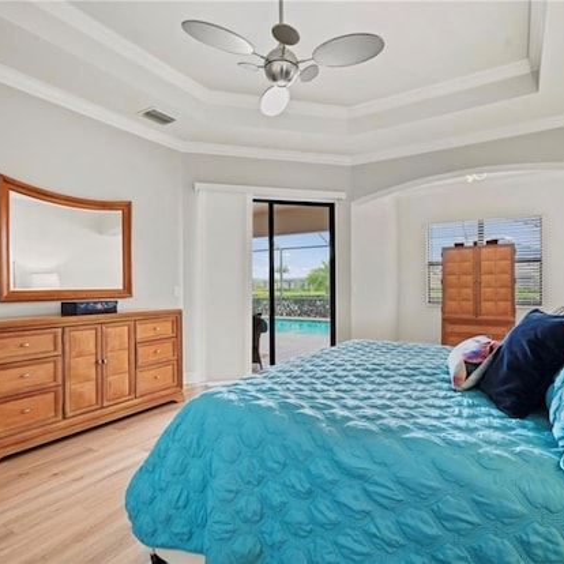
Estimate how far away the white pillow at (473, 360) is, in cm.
181.2
